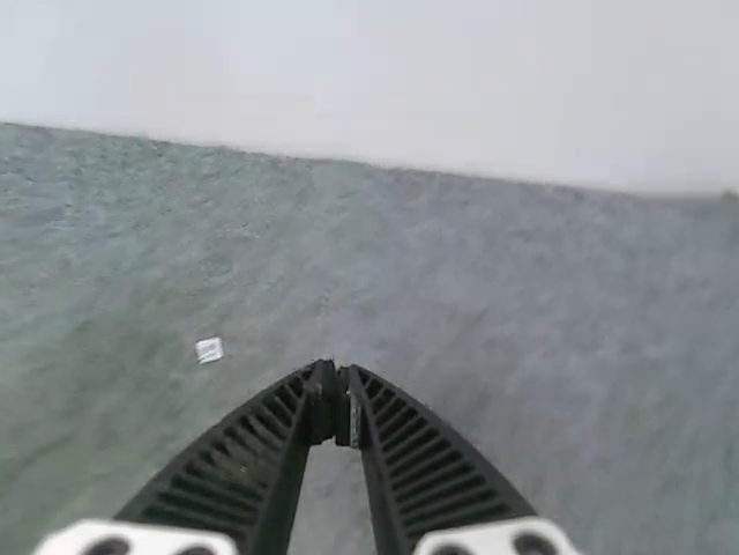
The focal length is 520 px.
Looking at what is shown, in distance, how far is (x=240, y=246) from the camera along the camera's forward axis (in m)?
0.340

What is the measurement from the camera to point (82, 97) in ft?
1.292

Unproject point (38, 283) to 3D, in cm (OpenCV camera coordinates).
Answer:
(-18.8, 0.6, 30.6)

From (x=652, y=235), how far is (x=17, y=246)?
43.4cm

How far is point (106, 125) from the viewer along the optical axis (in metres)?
0.390

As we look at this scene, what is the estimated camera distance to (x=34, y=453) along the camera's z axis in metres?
0.251

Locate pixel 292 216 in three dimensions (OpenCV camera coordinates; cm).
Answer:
(-4.9, -3.9, 36.1)

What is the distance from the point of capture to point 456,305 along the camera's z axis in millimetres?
334

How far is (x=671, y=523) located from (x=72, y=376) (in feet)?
1.053

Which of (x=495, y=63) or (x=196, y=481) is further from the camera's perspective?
(x=495, y=63)

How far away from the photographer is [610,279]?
0.364 meters

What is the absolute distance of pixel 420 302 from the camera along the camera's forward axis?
0.332 metres

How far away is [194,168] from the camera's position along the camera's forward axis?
376 millimetres

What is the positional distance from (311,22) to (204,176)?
128mm

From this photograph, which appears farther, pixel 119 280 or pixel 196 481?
pixel 119 280

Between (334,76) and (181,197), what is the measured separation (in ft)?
0.456

